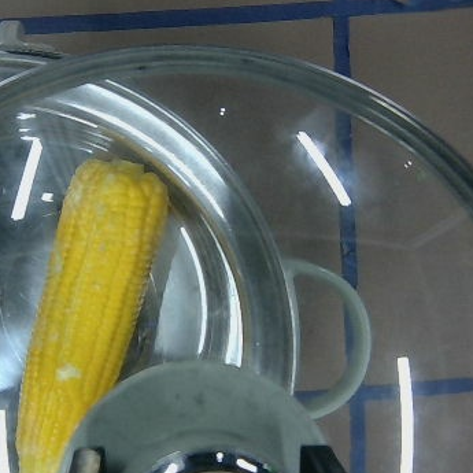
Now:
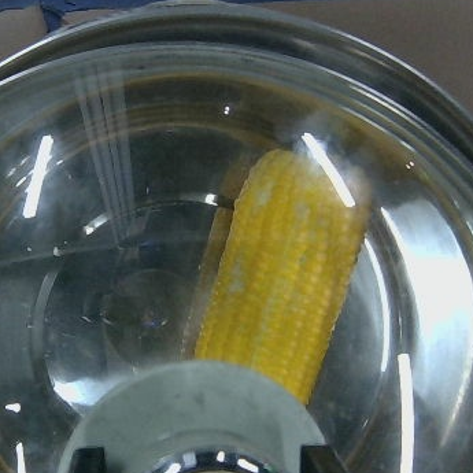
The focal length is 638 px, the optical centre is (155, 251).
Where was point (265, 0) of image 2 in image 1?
[117, 29]
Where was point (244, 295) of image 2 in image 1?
[65, 278]
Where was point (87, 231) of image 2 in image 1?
out of view
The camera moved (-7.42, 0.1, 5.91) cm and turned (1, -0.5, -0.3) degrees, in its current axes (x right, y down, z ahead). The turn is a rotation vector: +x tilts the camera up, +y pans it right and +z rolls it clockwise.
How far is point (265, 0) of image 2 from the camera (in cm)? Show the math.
In image 1: (117, 29)
Lens distortion: small
Corrected for the turn = (117, 29) rotated by (-1, 0.5, 0.3) degrees = (124, 41)
Shift in x = 124 - 265 = -141 px
Pixels from centre = 124 - 155 = -31 px
Depth = (focal length * move right - pixels from centre * move ahead) / shift = (638 * (-7.42) - (-31) * 5.91) / (-141) = (-4733.96 - (-183.21)) / (-141) = -4550.75 / (-141) = 32.3 cm
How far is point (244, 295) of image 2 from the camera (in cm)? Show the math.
In image 1: (65, 278)
Lens distortion: small
Corrected for the turn = (65, 278) rotated by (-1, 0.5, 0.3) degrees = (70, 289)
Shift in x = 70 - 244 = -174 px
Pixels from centre = 70 - 155 = -85 px
Depth = (focal length * move right - pixels from centre * move ahead) / shift = (638 * (-7.42) - (-85) * 5.91) / (-174) = (-4733.96 - (-502.35)) / (-174) = -4231.61 / (-174) = 24.3 cm
